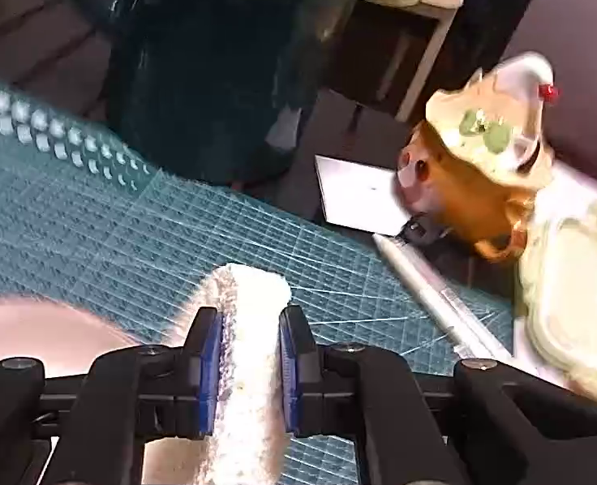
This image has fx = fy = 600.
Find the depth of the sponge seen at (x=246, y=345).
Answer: Approximately 11.7 cm.
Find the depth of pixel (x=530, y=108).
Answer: Approximately 38.2 cm.
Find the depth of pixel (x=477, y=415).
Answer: Approximately 7.9 cm.
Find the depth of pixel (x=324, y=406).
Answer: Approximately 9.3 cm.
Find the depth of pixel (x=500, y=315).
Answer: Approximately 39.5 cm.
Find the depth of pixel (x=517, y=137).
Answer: Approximately 37.9 cm.
